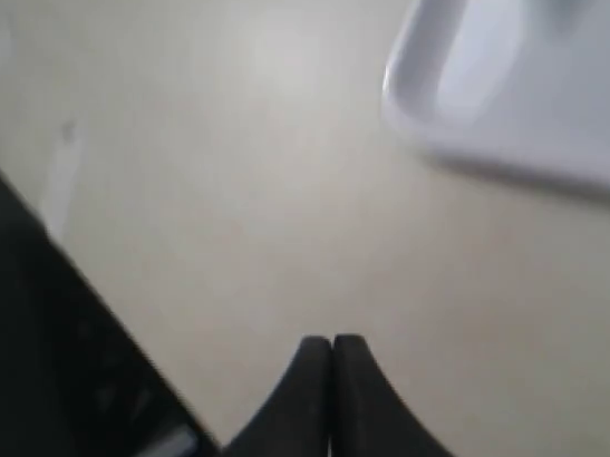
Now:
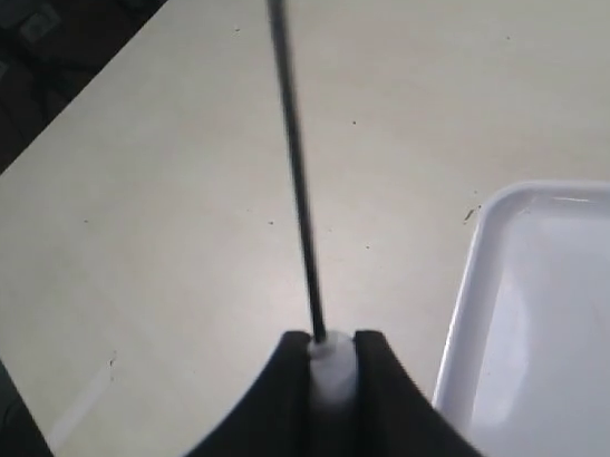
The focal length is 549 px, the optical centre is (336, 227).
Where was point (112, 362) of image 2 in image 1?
[42, 73]
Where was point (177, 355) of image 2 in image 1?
[113, 57]
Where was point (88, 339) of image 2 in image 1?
[15, 50]
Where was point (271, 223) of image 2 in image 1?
out of view
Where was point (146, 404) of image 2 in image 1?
[82, 113]
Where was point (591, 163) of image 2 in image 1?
out of view
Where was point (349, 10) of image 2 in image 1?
out of view
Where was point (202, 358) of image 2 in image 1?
[141, 57]
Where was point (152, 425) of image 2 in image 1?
[90, 135]
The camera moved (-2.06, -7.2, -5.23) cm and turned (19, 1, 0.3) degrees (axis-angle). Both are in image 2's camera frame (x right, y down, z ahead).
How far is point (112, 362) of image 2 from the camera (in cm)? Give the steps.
Same point in image 1: (42, 73)
Lens distortion: small
Corrected for the turn = (42, 73) rotated by (-19, -1, -0.3) degrees = (40, 260)
Shift in y = 260 - 362 = -102 px
Pixels from centre = 260 - 227 = 33 px
Depth = (focal length * move down - pixels from centre * move ahead) / shift = (549 * (-7.2) - 33 * (-5.23)) / (-102) = (-3952.8 - (-172.59)) / (-102) = -3780.21 / (-102) = 37.1 cm
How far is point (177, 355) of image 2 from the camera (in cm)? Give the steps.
Same point in image 1: (113, 57)
Lens distortion: small
Corrected for the turn = (113, 57) rotated by (-19, -1, -0.3) degrees = (111, 245)
Shift in y = 245 - 355 = -110 px
Pixels from centre = 245 - 227 = 18 px
Depth = (focal length * move down - pixels from centre * move ahead) / shift = (549 * (-7.2) - 18 * (-5.23)) / (-110) = (-3952.8 - (-94.14)) / (-110) = -3858.66 / (-110) = 35.1 cm
